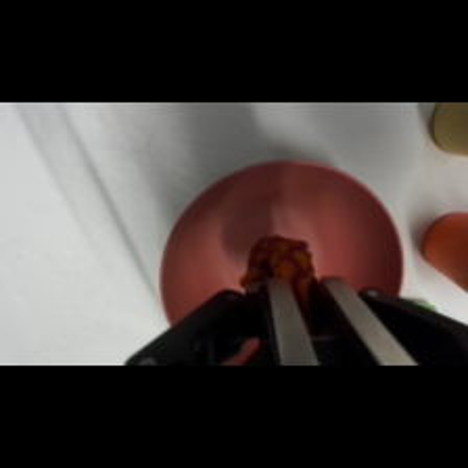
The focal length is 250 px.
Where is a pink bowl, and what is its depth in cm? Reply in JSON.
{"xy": [209, 251], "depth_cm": 23.0}
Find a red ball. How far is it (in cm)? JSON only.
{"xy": [278, 258], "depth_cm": 13.4}
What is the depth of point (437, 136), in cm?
21.2
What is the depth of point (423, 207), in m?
0.233
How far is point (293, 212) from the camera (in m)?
0.228
